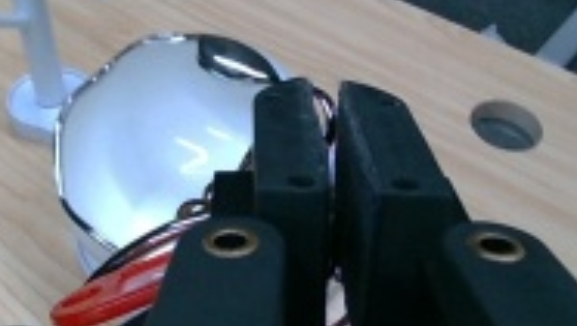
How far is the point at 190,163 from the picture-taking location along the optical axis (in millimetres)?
386

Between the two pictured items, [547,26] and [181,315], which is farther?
[547,26]

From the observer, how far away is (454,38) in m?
0.533

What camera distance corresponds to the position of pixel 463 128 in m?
0.468

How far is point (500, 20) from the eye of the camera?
1.648 meters

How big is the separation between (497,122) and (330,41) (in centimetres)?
13.9

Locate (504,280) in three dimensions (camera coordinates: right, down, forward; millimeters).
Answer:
(21, 12, 68)

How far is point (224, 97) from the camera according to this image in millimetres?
394

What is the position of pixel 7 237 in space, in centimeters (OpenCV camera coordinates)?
(-16.3, 4.3, 38.9)

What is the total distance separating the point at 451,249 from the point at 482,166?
1.275 ft

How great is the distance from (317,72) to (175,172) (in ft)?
0.528

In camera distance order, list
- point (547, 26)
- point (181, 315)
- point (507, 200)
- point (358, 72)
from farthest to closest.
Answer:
1. point (547, 26)
2. point (358, 72)
3. point (507, 200)
4. point (181, 315)

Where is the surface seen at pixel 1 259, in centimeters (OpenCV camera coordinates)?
(-16.2, 5.4, 38.0)

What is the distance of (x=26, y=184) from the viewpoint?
0.415 m

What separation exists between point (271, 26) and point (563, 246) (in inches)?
10.52

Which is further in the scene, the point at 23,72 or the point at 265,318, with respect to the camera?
the point at 23,72

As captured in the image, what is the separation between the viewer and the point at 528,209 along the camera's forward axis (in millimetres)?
425

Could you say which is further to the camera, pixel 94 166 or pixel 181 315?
pixel 94 166

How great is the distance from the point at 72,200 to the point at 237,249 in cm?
27.6

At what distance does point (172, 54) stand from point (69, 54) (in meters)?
0.171

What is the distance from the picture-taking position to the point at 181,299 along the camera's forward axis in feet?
0.214

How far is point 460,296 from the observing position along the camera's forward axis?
0.069 m

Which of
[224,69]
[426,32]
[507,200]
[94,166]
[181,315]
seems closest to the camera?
[181,315]
